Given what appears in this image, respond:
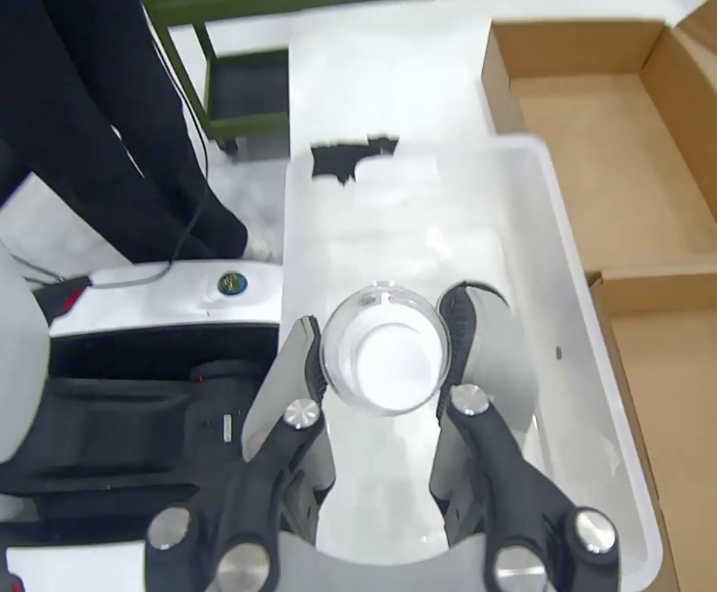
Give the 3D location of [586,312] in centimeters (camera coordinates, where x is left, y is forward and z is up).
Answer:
(-13.7, 21.0, -1.0)

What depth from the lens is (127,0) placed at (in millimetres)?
573

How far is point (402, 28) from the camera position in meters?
0.523

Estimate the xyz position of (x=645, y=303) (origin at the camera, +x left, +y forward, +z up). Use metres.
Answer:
(-0.239, 0.281, -0.006)

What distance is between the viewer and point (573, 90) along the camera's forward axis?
0.427 m

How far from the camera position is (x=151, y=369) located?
712 millimetres

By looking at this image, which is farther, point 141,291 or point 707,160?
point 141,291

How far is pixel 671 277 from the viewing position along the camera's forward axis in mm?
246

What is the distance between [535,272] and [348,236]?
180 millimetres

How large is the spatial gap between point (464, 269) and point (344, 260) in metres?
0.115

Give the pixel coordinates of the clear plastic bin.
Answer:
[533,225]

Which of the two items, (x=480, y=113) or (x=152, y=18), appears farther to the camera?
(x=152, y=18)

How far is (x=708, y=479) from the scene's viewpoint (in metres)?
0.234

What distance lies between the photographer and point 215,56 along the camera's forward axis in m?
1.336

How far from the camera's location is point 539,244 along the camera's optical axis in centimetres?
27.4

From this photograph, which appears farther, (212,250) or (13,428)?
(212,250)

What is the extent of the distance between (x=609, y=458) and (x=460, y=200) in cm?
23.7

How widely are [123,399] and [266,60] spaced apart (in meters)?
1.218
